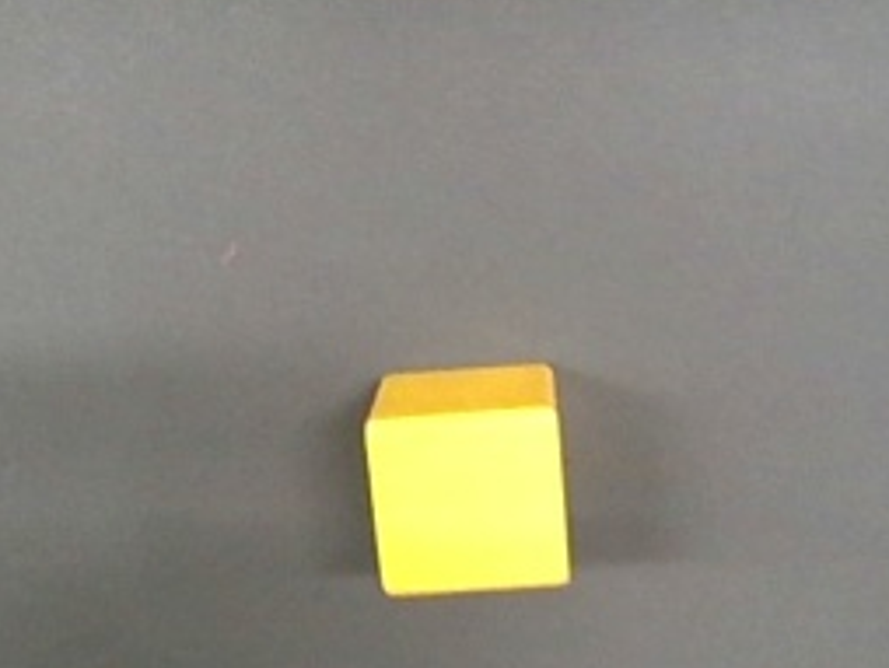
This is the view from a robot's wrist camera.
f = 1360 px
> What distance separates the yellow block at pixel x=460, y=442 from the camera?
356 millimetres or so.
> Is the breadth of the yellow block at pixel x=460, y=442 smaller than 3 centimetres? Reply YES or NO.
NO
